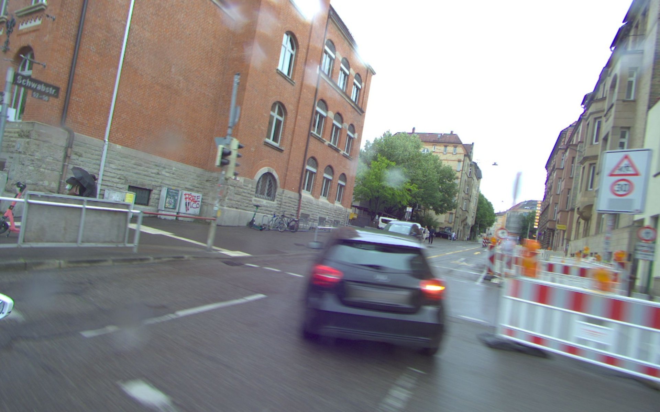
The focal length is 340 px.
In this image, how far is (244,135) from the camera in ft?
59.8

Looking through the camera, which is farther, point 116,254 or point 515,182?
point 116,254

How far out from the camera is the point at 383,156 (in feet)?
151

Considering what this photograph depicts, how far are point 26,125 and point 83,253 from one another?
27.5 feet

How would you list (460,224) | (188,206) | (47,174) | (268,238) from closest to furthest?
(47,174) → (268,238) → (188,206) → (460,224)

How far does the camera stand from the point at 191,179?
17664mm

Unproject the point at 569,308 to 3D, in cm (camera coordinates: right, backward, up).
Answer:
(319, -456, -121)

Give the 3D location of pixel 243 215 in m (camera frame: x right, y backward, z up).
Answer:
(-4.86, -18.78, 0.00)

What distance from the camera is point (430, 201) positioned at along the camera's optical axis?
47220 millimetres

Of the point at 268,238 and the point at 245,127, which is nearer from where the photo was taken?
the point at 268,238

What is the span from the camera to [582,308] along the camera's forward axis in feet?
14.7

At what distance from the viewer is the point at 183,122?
16.9 m

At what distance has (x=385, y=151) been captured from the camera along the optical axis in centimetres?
4543

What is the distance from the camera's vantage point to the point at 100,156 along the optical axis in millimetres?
13680

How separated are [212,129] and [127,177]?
5340 mm

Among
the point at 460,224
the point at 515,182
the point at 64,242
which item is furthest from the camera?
the point at 460,224

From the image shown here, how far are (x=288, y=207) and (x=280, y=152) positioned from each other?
11.5 ft

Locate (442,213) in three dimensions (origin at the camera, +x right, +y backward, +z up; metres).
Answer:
(17.70, -53.87, 0.25)

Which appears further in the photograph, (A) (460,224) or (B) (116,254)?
(A) (460,224)

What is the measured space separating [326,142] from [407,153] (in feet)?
78.5

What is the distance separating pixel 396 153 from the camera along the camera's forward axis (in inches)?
1779

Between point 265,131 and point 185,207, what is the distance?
6199 mm

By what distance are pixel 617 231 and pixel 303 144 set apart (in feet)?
62.0
